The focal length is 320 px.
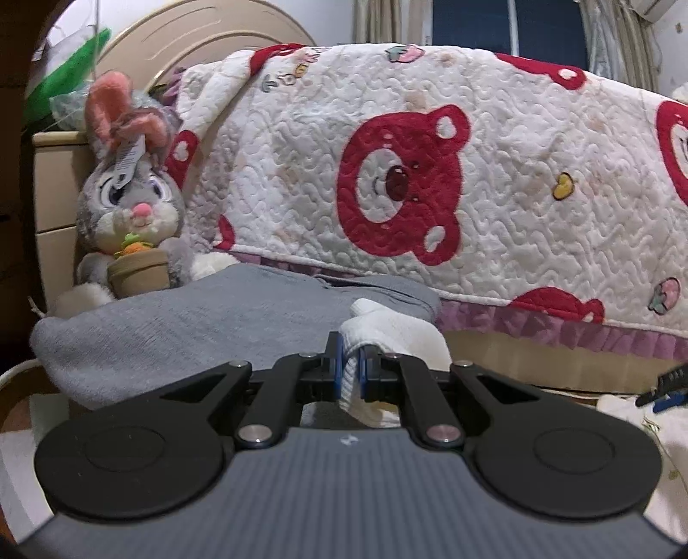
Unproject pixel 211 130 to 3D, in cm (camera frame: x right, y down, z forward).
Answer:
(-26.5, -26.9, 55.3)

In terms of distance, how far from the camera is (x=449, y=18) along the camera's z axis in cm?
185.0

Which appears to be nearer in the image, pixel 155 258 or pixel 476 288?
pixel 155 258

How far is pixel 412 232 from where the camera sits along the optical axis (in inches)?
18.39

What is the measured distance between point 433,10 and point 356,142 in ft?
7.826

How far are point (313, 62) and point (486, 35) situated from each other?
7.176 ft

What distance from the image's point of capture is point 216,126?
55.5 cm

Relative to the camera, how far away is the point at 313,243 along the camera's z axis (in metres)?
0.531

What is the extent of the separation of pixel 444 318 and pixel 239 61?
2.051 ft

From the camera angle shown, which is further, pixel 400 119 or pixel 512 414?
pixel 400 119

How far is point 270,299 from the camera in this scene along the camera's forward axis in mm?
287

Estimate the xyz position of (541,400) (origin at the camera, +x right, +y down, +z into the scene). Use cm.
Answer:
(4.8, 3.3, 6.4)

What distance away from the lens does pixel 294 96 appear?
51.3 cm

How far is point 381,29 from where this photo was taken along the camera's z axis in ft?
6.365

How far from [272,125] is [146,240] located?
28.9 cm

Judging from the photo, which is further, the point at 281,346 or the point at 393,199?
the point at 393,199

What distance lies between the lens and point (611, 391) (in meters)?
0.402
